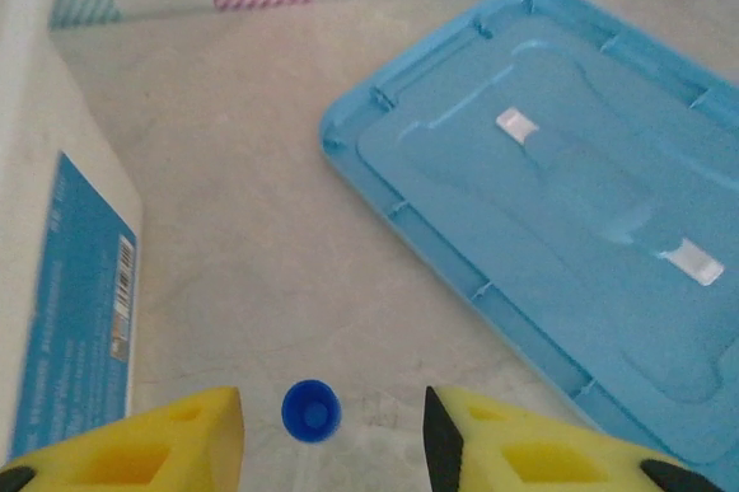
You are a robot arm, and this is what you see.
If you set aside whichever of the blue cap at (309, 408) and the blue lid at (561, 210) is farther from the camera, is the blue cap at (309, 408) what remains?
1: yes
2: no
1: yes
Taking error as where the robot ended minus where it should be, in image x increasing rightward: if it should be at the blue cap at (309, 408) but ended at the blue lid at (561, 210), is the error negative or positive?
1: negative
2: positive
2: positive
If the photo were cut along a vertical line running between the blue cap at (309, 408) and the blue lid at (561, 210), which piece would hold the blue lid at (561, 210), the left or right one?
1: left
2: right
2: right
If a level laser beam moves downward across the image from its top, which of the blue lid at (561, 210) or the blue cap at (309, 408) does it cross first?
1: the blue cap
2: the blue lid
2: the blue lid
